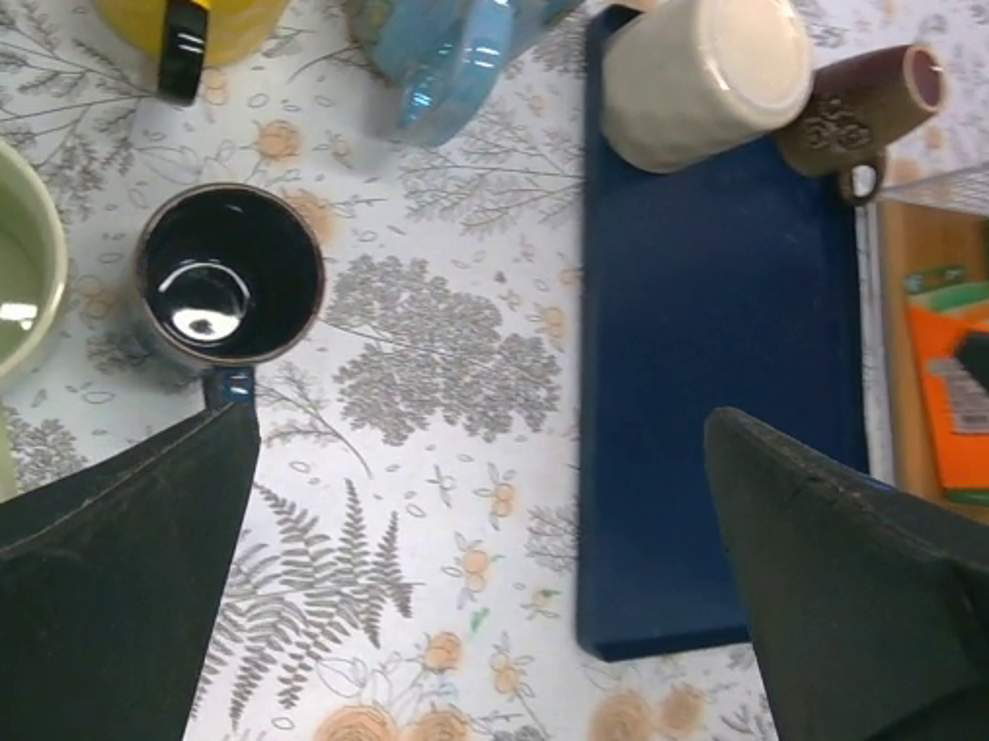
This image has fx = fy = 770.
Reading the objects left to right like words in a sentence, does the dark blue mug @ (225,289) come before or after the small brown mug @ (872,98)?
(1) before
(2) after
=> (1) before
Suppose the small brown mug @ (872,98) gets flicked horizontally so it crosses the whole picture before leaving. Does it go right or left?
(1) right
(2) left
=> (2) left
